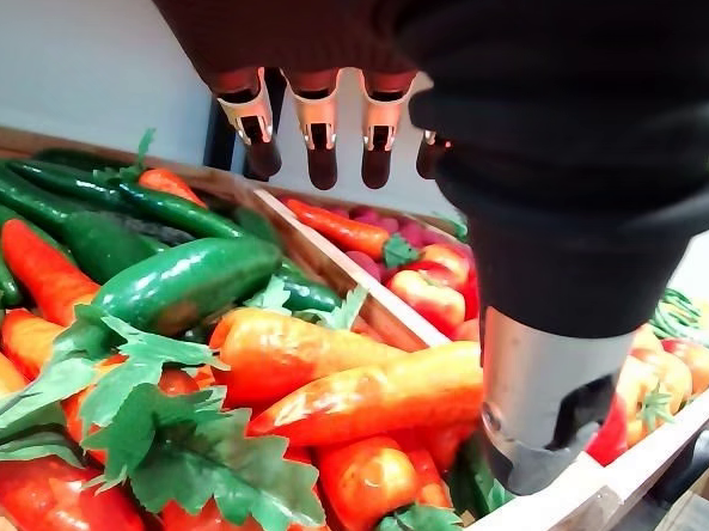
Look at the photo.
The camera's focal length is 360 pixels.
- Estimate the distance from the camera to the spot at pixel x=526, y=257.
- ~0.06 m.
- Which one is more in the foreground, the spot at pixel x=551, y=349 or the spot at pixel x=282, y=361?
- The spot at pixel x=551, y=349.
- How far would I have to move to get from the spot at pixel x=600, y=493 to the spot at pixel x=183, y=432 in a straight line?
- ~0.20 m.
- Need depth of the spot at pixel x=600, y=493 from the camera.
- ~0.18 m.
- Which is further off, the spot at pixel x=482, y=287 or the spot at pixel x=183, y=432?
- The spot at pixel x=183, y=432.
